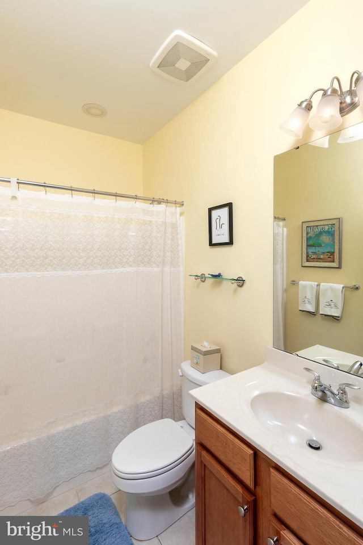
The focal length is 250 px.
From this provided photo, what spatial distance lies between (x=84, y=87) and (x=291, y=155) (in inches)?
57.5

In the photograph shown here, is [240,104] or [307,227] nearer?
[307,227]

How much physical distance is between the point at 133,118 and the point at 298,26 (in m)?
1.31

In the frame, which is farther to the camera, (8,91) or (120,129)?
(120,129)

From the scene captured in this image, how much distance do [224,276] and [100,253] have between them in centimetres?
83

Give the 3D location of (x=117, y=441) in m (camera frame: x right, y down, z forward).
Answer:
(-0.45, 1.19, 1.76)

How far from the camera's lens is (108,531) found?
1.33m

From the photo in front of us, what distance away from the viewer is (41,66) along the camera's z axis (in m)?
1.51

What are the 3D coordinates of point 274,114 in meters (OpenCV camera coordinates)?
(0.48, -0.82, 1.30)

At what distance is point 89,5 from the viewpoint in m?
1.17

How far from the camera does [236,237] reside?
1.54 meters

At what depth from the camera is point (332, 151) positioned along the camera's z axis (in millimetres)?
1093

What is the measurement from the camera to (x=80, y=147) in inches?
89.4

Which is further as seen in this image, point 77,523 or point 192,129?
point 192,129

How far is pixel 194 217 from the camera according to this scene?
188 cm

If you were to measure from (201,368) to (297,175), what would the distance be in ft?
3.96

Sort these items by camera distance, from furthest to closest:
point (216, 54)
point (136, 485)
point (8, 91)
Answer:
point (8, 91)
point (216, 54)
point (136, 485)

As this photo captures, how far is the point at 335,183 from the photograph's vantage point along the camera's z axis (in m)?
1.09

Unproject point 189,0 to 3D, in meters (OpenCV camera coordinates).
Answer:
(0.04, -1.24, 1.14)

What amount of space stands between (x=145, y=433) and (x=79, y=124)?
2423mm

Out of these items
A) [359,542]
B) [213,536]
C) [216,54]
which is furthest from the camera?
[216,54]

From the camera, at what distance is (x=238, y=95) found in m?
1.50

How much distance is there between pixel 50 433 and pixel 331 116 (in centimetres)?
221
